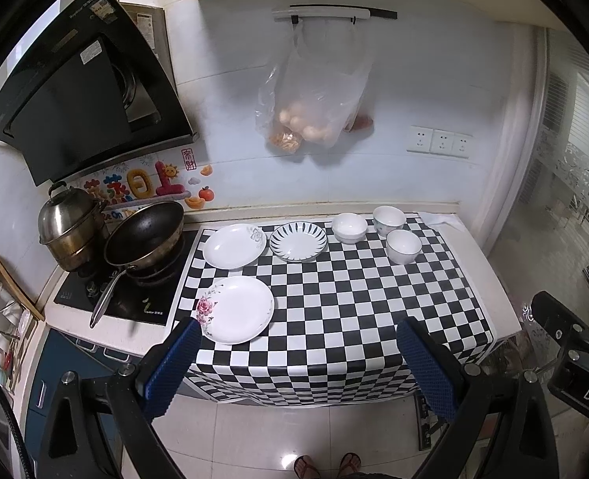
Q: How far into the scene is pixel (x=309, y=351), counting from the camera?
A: 41.8 cm.
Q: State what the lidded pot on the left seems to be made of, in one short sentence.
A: The pot seems to be made of shiny metal.
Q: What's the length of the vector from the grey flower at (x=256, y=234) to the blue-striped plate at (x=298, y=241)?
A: 12.1 cm
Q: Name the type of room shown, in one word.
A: Kitchen
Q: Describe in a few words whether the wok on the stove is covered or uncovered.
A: Uncovered
